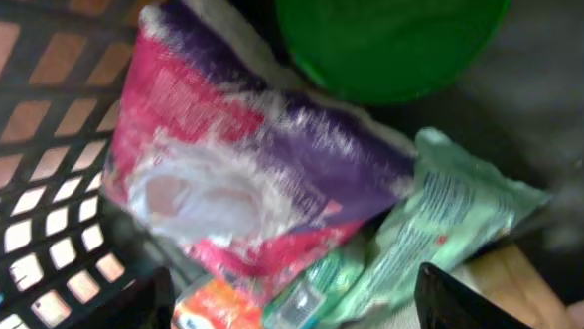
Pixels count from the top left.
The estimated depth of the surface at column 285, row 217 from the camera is 136 millimetres.
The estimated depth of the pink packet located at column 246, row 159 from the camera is 130 millimetres.
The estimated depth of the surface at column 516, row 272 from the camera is 149 millimetres.
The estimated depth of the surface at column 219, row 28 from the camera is 124 millimetres.
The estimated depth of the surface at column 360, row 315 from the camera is 171 millimetres.
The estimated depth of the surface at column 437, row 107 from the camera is 168 millimetres.
